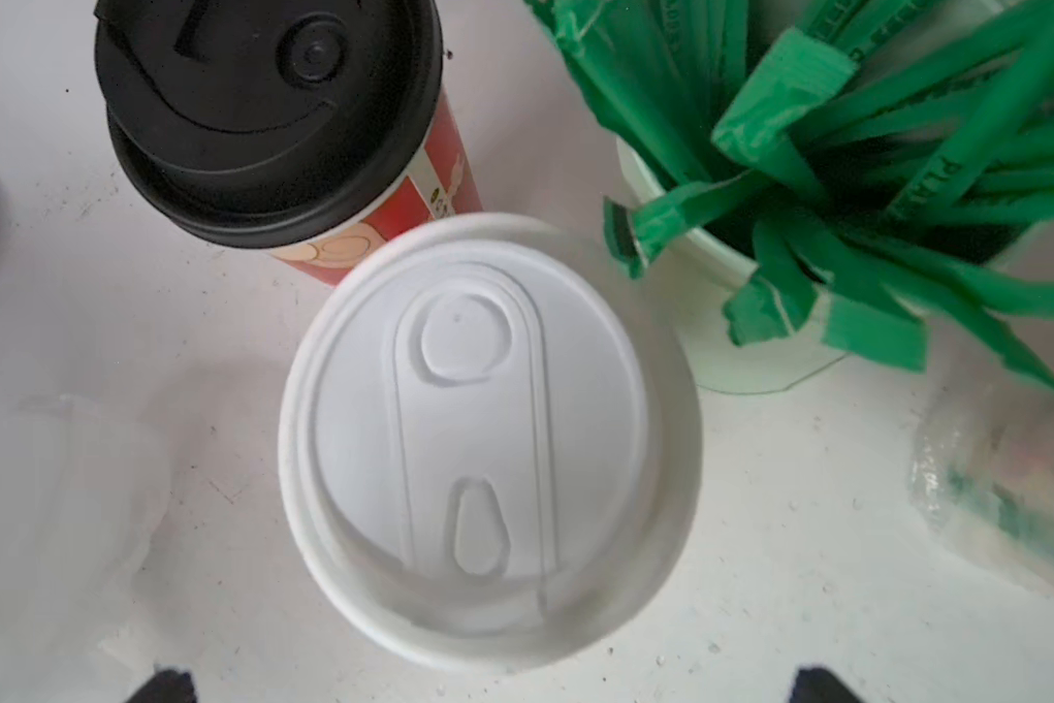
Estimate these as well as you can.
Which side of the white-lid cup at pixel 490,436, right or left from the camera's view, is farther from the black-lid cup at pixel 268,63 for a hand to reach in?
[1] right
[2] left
[1] right
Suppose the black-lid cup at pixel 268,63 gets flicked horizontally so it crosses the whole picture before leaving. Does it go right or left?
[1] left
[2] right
[2] right
